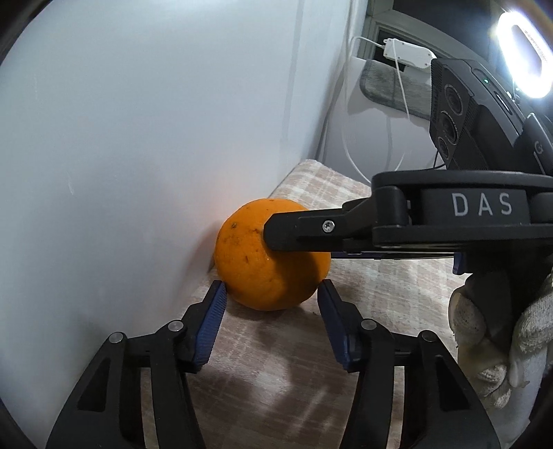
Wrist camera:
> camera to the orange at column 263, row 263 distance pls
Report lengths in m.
0.107
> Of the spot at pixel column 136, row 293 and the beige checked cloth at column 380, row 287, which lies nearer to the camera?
spot at pixel column 136, row 293
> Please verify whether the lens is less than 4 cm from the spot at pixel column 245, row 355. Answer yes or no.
No
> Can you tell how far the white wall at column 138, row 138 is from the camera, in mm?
57
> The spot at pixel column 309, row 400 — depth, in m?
0.092
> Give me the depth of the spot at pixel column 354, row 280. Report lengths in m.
0.164
